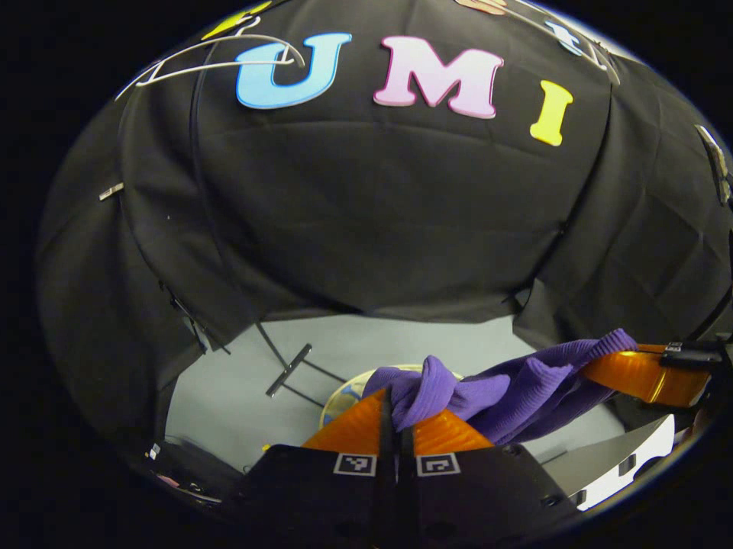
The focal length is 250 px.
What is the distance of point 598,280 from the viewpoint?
62.3cm

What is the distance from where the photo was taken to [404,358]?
0.866m

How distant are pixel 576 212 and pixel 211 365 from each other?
1644 mm

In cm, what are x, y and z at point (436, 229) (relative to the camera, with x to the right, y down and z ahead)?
(20.5, -15.2, 69.1)

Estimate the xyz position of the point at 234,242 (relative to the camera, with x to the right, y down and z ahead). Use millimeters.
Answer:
(-429, -118, 702)

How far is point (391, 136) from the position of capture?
1.687ft

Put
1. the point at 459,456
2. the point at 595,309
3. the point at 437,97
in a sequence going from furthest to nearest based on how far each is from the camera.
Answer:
1. the point at 595,309
2. the point at 437,97
3. the point at 459,456

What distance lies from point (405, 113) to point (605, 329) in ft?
3.774

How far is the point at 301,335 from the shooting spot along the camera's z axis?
3.112 ft

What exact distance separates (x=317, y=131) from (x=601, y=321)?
1.262 m

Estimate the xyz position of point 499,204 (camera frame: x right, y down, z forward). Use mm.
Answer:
(399, -248, 636)

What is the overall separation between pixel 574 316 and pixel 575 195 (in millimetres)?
573

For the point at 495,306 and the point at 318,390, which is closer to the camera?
the point at 318,390

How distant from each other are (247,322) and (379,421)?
104.0 centimetres

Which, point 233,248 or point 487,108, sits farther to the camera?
point 233,248

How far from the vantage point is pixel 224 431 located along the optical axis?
63.2 cm

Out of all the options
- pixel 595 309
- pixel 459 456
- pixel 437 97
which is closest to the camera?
pixel 459 456

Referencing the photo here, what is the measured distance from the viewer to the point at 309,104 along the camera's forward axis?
469 millimetres

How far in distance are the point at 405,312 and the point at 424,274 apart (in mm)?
212

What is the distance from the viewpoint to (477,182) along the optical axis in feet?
1.927

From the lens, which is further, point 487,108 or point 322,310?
point 322,310

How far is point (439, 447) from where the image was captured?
0.237ft

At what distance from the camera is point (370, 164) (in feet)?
1.869
